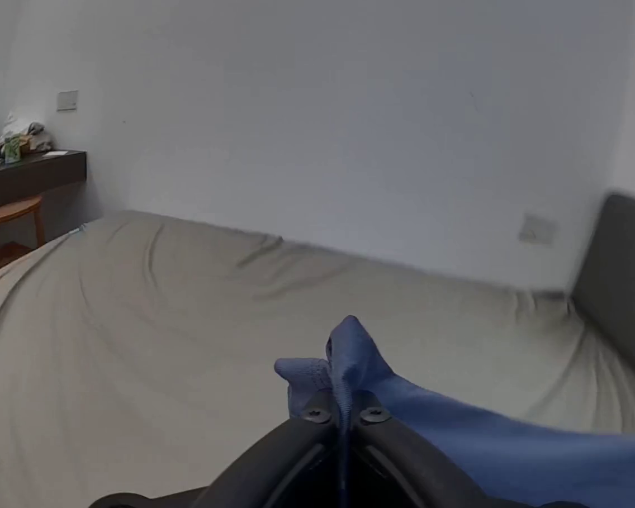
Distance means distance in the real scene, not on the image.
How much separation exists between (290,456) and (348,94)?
1.10m

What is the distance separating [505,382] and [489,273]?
2.016 ft

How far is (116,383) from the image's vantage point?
474 mm

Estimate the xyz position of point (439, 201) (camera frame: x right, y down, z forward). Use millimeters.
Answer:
(431, -189, 1068)

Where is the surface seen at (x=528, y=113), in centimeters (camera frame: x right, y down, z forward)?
(74.1, -50.8, 89.2)

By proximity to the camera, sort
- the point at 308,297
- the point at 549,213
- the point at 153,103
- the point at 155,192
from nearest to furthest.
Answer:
1. the point at 308,297
2. the point at 549,213
3. the point at 153,103
4. the point at 155,192

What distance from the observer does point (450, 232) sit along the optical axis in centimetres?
109.9

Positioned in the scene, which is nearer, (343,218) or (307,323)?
(307,323)

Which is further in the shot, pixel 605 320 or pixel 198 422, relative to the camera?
pixel 605 320

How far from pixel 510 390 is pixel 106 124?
1.75 metres

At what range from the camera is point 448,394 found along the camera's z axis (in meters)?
0.57

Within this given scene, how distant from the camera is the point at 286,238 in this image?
3.982 ft

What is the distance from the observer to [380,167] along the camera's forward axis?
3.492 feet

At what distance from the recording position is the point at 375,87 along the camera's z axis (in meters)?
0.97

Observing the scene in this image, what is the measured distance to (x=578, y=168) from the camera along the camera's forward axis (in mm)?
911

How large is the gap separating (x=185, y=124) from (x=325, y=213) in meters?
0.66

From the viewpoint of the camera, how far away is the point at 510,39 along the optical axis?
81.0 centimetres

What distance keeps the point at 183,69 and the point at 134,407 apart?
1.16 metres

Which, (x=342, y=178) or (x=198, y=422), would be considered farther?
(x=342, y=178)

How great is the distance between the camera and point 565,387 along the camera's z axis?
585mm

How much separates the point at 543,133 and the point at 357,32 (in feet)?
2.48

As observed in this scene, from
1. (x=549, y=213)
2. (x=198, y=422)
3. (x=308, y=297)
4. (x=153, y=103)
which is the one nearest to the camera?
(x=198, y=422)

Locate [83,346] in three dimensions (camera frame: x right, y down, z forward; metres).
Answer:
(-0.485, 0.187, 0.527)
